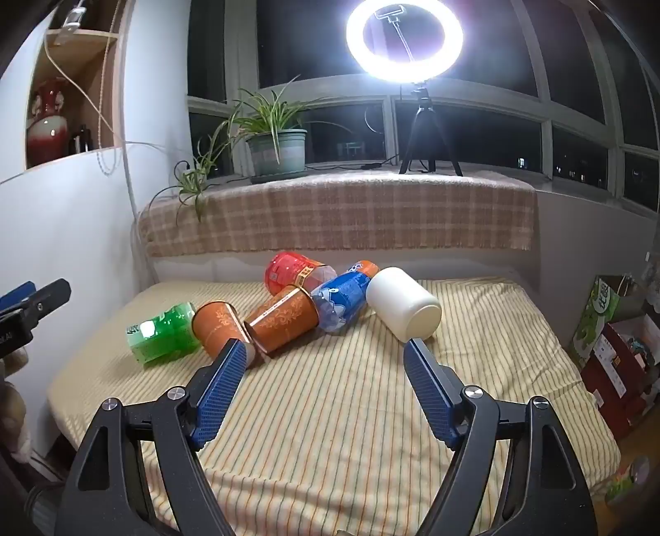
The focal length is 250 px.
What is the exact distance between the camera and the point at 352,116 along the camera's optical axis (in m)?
1.020

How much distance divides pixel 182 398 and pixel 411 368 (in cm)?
8.8

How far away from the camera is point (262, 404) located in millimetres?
246

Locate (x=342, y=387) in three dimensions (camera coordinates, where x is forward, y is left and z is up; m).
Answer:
(0.262, -0.019, -0.126)

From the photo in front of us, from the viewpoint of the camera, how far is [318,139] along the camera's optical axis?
1110mm

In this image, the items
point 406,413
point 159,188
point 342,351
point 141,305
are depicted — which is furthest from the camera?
point 159,188

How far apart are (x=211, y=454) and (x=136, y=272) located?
582 millimetres

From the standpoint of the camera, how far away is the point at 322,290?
0.335 metres

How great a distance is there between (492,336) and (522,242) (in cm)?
23.8

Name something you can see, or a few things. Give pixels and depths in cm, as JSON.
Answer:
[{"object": "blue bottle-cup", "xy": [342, 299], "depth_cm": 33.5}, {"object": "plain orange cup", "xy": [215, 326], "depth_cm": 28.6}, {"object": "white cup", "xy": [402, 303], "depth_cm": 29.5}, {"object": "green cup", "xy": [165, 334], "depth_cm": 29.7}, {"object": "patterned orange cup", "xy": [285, 320], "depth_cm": 31.0}]

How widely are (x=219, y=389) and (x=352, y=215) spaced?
15.87 inches

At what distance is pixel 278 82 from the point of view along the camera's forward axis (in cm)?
96.6

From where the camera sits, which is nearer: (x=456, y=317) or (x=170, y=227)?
(x=456, y=317)

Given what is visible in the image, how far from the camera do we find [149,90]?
1.531 ft

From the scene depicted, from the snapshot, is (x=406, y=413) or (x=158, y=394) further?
(x=158, y=394)

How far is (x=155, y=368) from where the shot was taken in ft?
0.962

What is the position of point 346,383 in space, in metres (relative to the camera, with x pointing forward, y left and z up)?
(0.268, -0.023, -0.123)

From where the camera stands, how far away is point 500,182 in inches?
14.59
